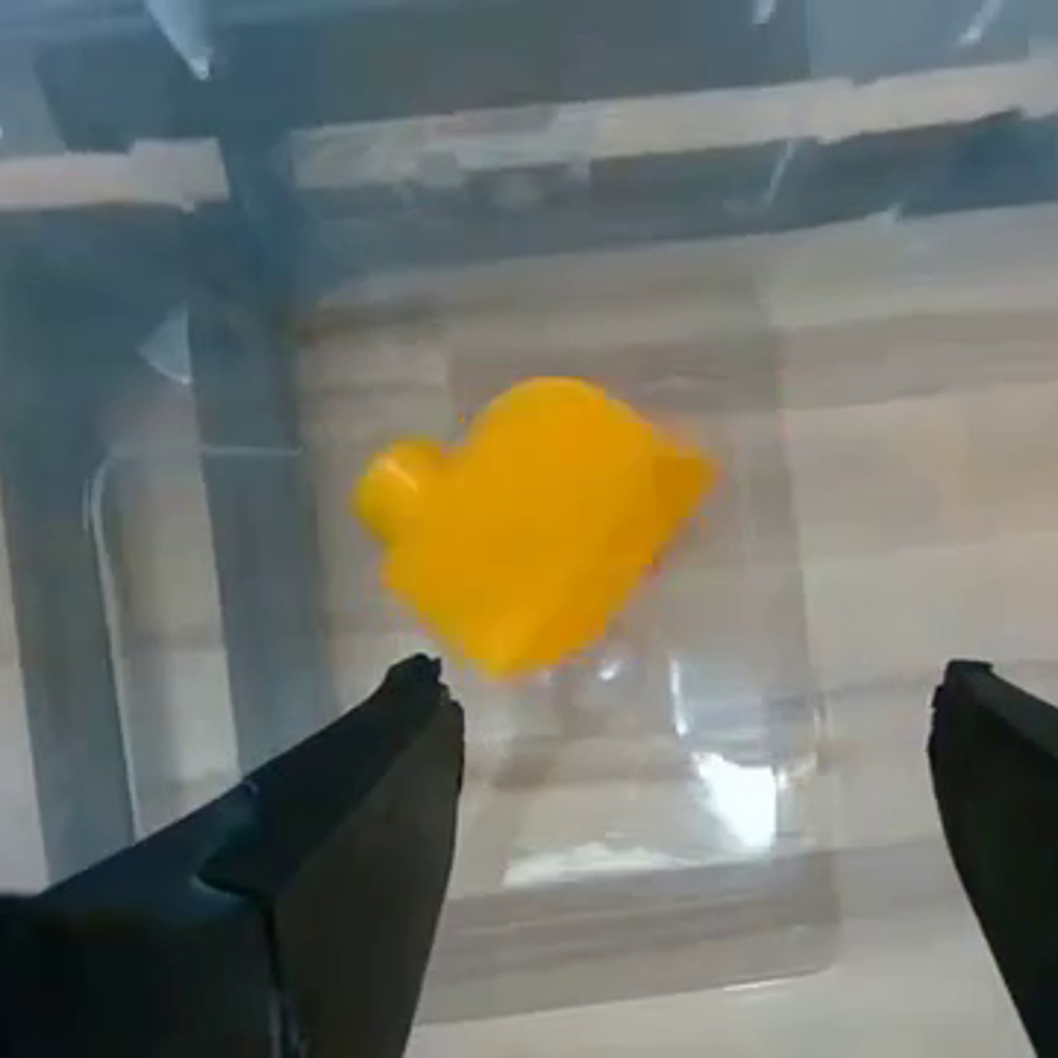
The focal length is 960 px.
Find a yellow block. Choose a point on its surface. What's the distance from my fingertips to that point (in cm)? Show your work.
Where the fingertips would meet: pixel (702, 704), depth ≈ 11.0 cm
Yellow block: pixel (533, 527), depth ≈ 22.5 cm
Ahead = object depth - fingertip depth = 22.5 - 11.0 = 11.5 cm
Right of the fingertips ≈ -2.9 cm
Down from the fingertips ≈ -2.2 cm
Total distance = √(ahead² + right² + down²) = √(11.5² + (-2.9)² + (-2.2)²) = 12.1 cm
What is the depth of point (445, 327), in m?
0.28
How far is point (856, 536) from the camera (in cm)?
28.2
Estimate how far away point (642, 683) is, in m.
0.28
